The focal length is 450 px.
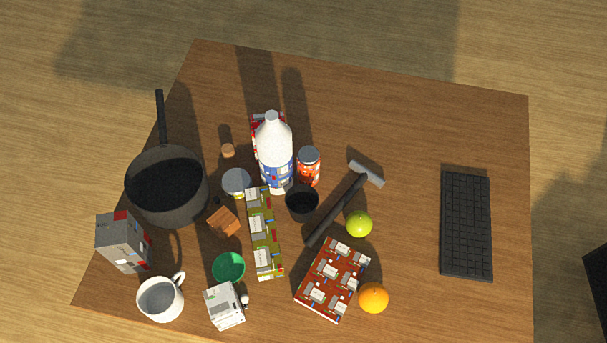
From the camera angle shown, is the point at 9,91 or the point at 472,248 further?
the point at 9,91

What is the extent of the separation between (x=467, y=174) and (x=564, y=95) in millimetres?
1469

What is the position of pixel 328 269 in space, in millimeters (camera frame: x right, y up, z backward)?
(61, -242, -1114)

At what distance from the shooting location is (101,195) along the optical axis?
81.11 inches

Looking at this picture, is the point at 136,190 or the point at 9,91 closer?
the point at 136,190

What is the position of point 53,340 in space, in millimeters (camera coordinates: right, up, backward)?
(-971, -657, -1756)

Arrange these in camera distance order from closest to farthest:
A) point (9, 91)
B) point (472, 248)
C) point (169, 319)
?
point (169, 319) → point (472, 248) → point (9, 91)

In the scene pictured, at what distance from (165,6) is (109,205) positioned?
1285mm

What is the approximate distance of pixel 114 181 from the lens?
2094 millimetres

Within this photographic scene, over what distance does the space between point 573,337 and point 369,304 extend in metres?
1.211

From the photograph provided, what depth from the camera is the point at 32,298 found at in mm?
1834

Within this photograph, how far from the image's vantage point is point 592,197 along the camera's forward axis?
2.070m

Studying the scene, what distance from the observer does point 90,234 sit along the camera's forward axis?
197.0 centimetres

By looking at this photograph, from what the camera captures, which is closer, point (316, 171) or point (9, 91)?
point (316, 171)

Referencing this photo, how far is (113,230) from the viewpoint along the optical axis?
98.5cm

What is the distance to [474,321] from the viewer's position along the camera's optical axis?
1087 mm

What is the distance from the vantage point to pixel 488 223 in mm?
1196

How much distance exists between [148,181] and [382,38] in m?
1.735

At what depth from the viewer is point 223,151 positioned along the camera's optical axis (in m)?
1.275

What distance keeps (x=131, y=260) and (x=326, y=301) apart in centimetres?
46.9

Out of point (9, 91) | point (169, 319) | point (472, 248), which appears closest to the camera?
point (169, 319)

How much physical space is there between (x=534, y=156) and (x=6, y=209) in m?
2.456

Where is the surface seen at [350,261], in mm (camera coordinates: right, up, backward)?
(116, -225, -1124)
